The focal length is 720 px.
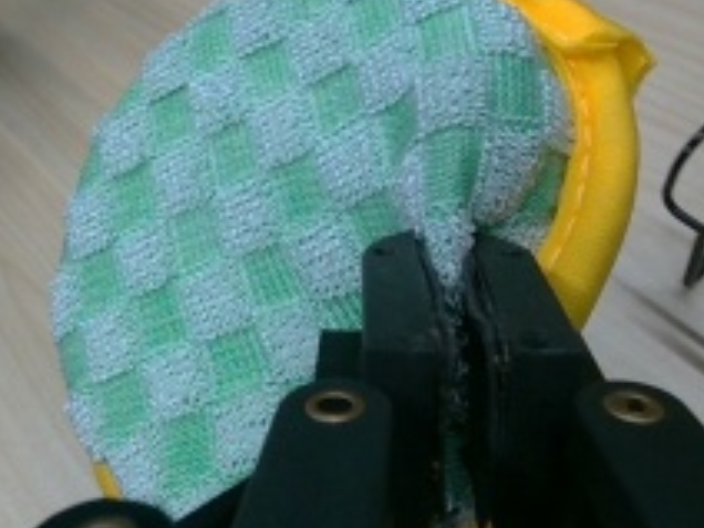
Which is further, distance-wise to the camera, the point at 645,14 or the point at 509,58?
the point at 645,14

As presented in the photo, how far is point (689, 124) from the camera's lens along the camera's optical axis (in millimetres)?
282

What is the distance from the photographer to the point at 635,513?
57mm

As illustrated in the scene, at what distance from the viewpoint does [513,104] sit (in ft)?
0.352

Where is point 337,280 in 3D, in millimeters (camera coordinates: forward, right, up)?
(114, -2, -3)

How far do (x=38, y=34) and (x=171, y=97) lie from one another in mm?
293

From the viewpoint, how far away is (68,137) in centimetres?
35.5

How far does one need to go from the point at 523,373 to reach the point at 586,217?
4.9cm

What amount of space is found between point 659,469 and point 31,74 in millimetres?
395

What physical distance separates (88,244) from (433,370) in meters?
0.105

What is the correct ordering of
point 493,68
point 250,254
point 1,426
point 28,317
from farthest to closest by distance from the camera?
point 28,317 > point 1,426 > point 250,254 > point 493,68

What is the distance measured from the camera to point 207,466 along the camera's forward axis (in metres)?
0.118

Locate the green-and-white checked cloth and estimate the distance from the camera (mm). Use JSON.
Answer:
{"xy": [307, 234], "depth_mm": 120}

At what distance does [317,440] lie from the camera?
2.60 inches

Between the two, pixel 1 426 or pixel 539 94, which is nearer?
pixel 539 94

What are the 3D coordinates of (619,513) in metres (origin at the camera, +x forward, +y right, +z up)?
(0.060, 0.022, -0.021)

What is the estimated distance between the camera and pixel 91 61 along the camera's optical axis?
0.379 m

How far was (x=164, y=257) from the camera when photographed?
140 mm
